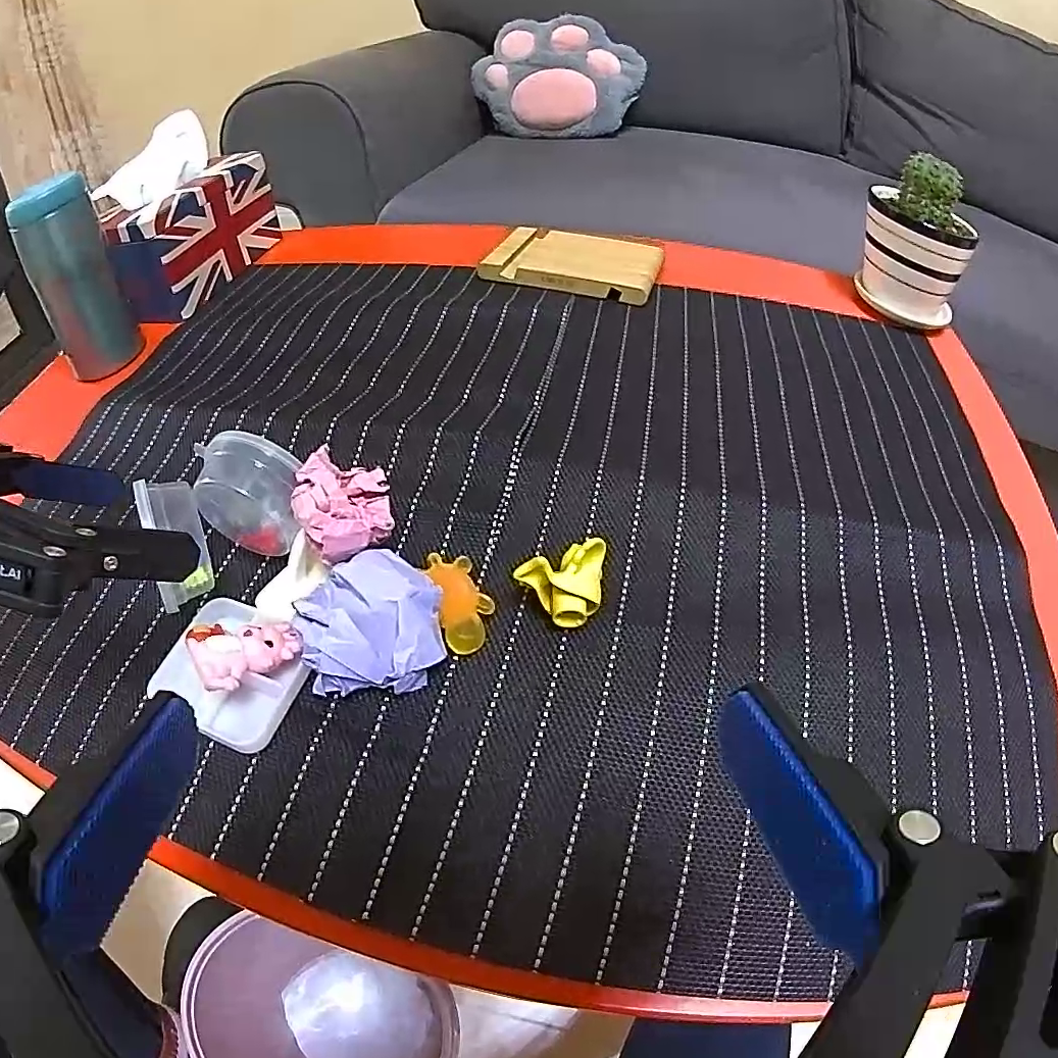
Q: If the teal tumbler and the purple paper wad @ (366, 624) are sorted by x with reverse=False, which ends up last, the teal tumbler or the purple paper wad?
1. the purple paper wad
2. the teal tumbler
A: 1
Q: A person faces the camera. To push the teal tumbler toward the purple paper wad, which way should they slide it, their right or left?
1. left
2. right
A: 1
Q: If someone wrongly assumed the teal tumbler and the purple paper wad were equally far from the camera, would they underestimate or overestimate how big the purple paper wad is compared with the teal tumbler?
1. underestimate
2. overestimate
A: 2
